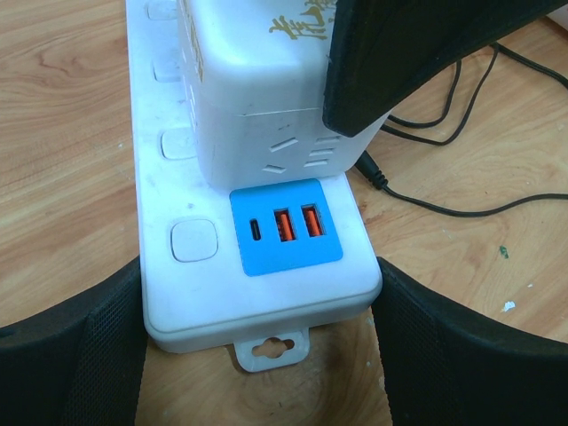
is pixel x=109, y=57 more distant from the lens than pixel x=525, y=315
Yes
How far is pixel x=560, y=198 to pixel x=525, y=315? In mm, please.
69 mm
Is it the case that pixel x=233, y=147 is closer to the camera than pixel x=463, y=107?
Yes
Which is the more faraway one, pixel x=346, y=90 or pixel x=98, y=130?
Pixel x=98, y=130
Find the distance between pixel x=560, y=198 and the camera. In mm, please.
192 mm
